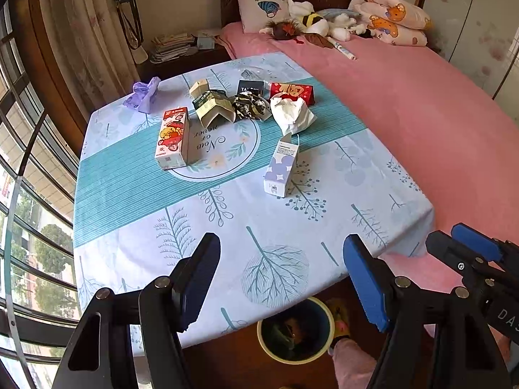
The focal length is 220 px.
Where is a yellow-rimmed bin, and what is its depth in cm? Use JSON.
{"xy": [295, 330], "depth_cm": 69.6}
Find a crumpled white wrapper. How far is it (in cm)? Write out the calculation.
Location: (293, 112)
Edges: (275, 120), (306, 103)
Span in pixels = sqrt((306 - 275)^2 + (120 - 103)^2) = 35 px
True span ≈ 6.4 cm
Distance = focal length * true span / span in pixels = 220 * 6.4 / 35 = 40.2 cm
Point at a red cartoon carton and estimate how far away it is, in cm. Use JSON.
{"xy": [171, 138], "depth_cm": 35.9}
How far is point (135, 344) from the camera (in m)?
0.199
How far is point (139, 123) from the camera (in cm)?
44.1
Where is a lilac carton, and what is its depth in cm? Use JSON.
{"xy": [280, 170], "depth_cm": 33.4}
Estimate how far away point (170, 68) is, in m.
1.017
